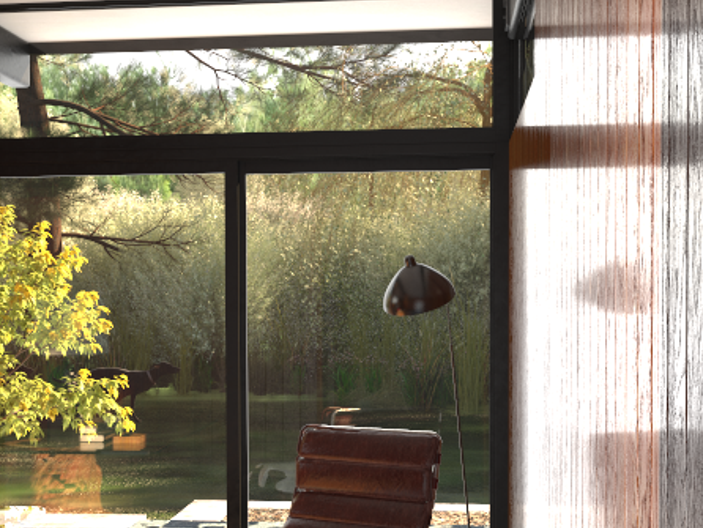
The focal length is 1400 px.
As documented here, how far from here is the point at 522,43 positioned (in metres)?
5.25

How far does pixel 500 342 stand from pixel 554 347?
95.6 inches

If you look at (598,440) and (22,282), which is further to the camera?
(22,282)

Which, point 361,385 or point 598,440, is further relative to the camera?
point 361,385

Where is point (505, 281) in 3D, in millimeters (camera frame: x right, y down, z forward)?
(602, 71, 5569)

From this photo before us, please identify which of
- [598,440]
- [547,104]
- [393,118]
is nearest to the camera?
[598,440]

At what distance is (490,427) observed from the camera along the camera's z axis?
5.61 metres

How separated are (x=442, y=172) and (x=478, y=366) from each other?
788mm

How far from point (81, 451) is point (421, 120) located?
76.1 inches

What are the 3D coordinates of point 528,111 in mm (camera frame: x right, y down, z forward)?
(516, -445, 4183)

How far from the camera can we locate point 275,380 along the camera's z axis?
568 cm

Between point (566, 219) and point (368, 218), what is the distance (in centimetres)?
288

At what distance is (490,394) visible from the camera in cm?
562

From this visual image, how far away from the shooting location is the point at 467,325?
5636mm

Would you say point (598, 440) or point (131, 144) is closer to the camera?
point (598, 440)

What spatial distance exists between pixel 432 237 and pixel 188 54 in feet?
4.05

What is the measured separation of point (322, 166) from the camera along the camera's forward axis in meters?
5.69

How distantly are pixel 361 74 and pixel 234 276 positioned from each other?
952 millimetres

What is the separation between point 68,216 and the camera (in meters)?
5.72

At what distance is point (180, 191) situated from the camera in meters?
5.68

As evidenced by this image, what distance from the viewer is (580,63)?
8.30 ft

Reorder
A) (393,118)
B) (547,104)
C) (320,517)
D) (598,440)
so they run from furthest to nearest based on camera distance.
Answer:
(393,118), (320,517), (547,104), (598,440)

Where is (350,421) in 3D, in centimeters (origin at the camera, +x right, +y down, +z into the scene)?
(0, 64, 566)
